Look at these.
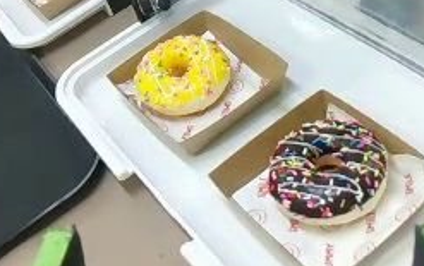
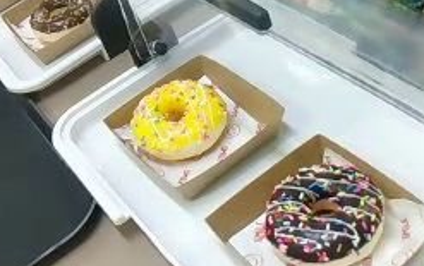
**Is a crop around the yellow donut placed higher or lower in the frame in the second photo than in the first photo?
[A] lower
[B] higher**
[A] lower

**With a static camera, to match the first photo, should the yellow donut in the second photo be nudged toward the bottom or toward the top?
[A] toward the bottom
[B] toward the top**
[B] toward the top

